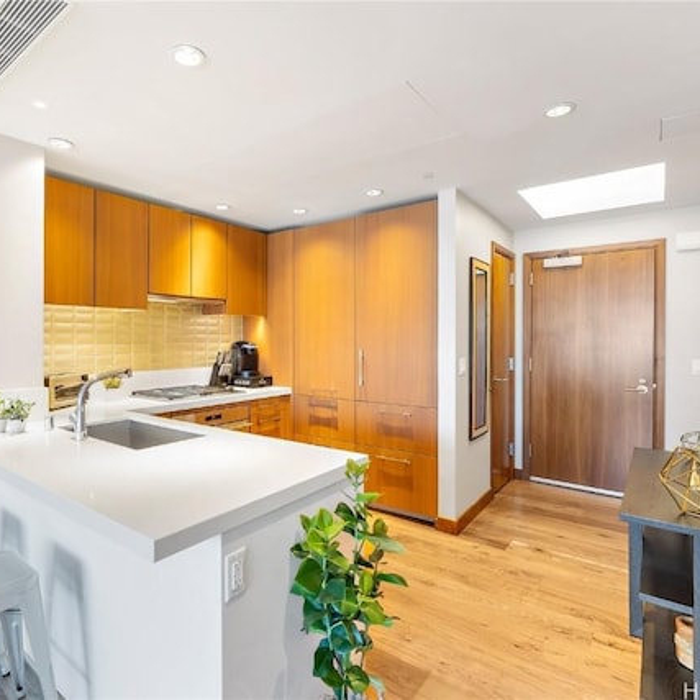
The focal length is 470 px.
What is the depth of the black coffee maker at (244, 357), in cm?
418.8
